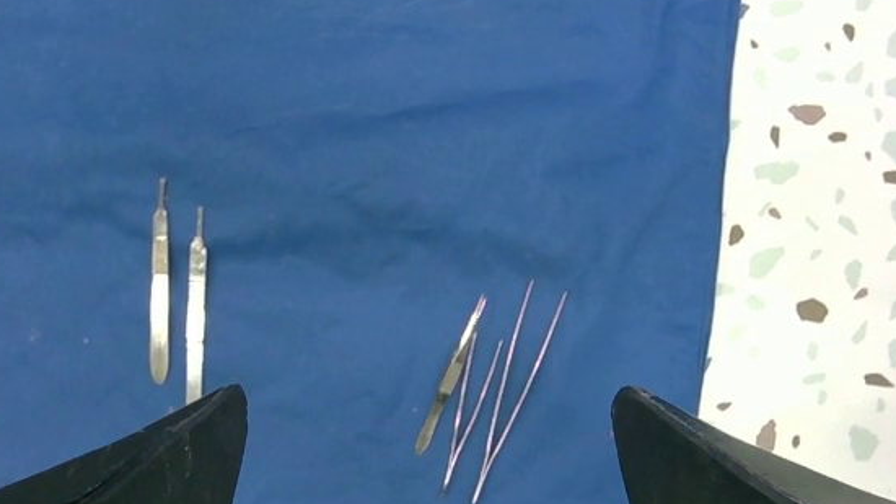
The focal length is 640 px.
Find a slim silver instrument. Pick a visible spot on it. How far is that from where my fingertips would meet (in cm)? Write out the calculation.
Where the fingertips would meet: pixel (428, 402), depth ≈ 14.9 cm
Slim silver instrument: pixel (158, 240), depth ≈ 37.2 cm
Forward = object depth - fingertip depth = 37.2 - 14.9 = 22.3 cm
Right of the fingertips ≈ -15.9 cm
Down from the fingertips ≈ -6.7 cm
Distance = √(forward² + right² + down²) = √(22.3² + (-15.9)² + (-6.7)²) = 28.2 cm
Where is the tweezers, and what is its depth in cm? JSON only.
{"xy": [445, 389], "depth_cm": 37.6}
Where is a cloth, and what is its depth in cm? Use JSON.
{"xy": [412, 119], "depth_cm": 36.3}
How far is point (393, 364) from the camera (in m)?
0.379
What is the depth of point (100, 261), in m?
0.375
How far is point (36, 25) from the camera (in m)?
0.362
